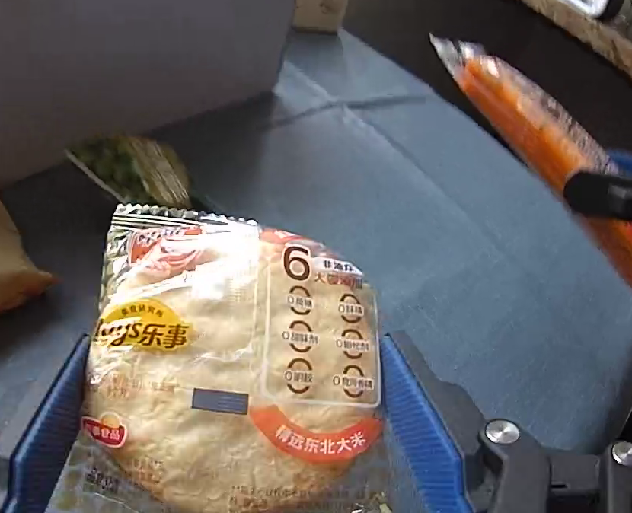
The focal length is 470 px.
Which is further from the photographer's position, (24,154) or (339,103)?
(339,103)

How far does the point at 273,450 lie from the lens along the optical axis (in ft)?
0.33

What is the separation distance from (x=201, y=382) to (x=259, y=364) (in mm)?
14

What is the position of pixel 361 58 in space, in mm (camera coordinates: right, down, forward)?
(50, -192, 433)

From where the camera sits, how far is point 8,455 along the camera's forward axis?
2.44 inches

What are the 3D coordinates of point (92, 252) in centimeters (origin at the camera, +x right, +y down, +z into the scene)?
(-10.7, -0.1, 20.7)

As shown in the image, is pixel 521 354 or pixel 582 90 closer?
pixel 521 354

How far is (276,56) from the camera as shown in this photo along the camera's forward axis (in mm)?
316

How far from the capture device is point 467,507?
68 millimetres

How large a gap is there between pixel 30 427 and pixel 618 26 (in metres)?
0.75

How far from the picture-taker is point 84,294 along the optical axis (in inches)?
7.56

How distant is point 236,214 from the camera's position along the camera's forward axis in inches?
9.85

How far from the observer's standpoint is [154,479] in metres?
0.09

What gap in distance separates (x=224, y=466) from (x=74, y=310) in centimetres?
12.5

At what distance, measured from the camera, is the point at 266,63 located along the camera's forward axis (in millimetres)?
314

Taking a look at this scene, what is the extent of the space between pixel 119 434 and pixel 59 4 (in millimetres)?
187

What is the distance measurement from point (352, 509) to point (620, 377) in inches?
9.60

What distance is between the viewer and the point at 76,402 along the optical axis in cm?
9.5

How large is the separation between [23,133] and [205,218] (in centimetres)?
14.5

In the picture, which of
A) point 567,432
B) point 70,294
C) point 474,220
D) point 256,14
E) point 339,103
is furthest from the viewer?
point 339,103

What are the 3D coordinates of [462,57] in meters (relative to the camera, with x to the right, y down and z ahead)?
(0.070, -0.088, 0.194)

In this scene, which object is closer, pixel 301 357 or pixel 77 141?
pixel 301 357

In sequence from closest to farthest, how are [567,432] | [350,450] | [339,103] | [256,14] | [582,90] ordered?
[350,450] < [567,432] < [256,14] < [339,103] < [582,90]
